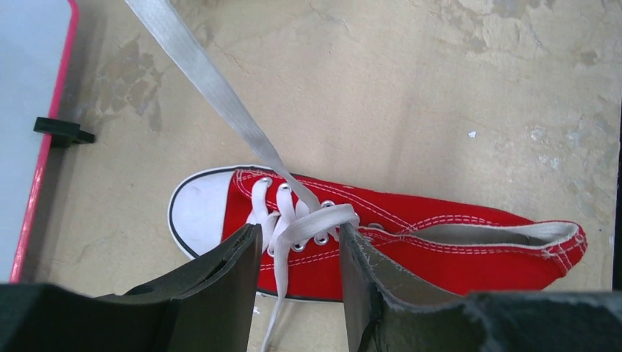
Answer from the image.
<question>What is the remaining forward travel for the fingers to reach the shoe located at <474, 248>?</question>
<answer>The shoe located at <474, 248>: 0.3 inches.</answer>
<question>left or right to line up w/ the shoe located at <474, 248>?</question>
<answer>Right, I think.</answer>
